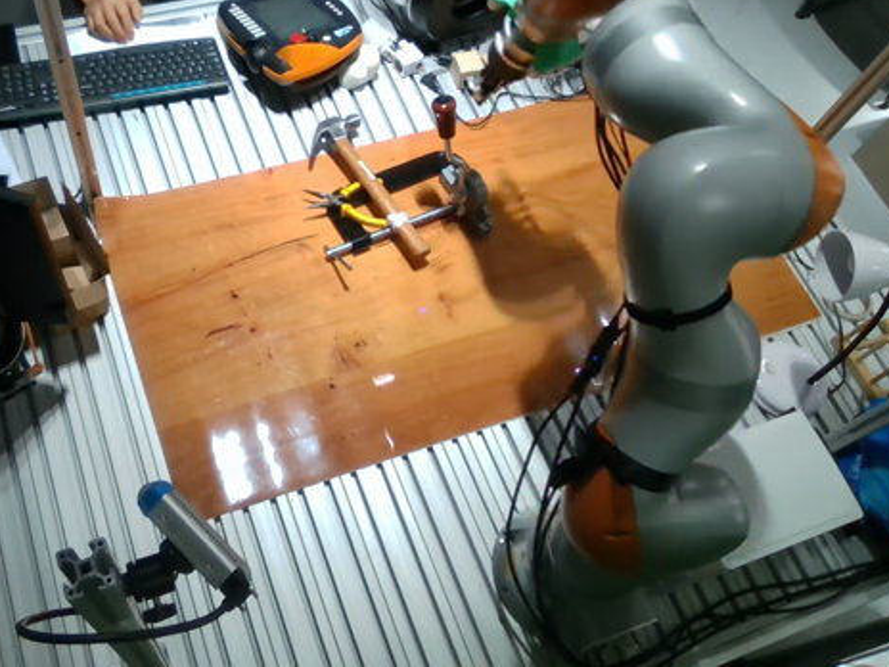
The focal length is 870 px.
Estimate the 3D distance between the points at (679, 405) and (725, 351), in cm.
7.3
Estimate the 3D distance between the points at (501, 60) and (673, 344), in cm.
57.3
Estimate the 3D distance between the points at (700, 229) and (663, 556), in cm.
37.5
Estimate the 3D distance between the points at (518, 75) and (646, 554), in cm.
71.2
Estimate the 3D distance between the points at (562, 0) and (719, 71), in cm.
25.7
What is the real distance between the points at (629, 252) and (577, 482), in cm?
27.8
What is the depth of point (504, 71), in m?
1.289
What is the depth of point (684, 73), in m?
0.898
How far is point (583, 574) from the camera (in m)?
0.997
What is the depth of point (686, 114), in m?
0.909
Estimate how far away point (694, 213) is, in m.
0.805
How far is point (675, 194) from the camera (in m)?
0.804
